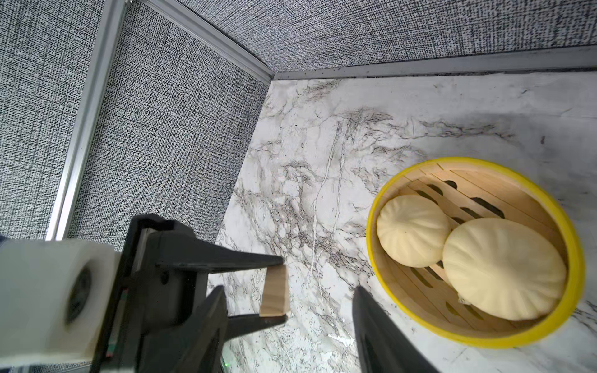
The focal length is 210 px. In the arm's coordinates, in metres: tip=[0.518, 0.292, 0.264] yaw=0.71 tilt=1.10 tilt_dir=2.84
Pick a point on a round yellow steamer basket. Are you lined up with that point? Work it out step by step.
Round yellow steamer basket: pixel (478, 339)
Spot straight below the gripper: (427, 280)
Offset right in the picture ≈ 0.039 m
Offset up in the picture ≈ -0.039 m
Picture right, in the arm's axes = (cos(yaw), sin(yaw)) = (cos(0.71), sin(0.71)) = (0.758, 0.652)
Picture up, in the arm's axes = (-sin(yaw), cos(yaw)) = (-0.652, 0.758)
Move = offset right × picture right + offset up × picture up = 0.039 × (0.758, 0.652) + (-0.039) × (-0.652, 0.758) = (0.055, -0.004) m
New position = tip + move = (0.518, 0.292) + (0.055, -0.004) = (0.573, 0.288) m
Distance to move = √(0.055² + (-0.004)²) = 0.055 m
Lined up (within 0.02 m)? 0.055 ≥ 0.02, so no
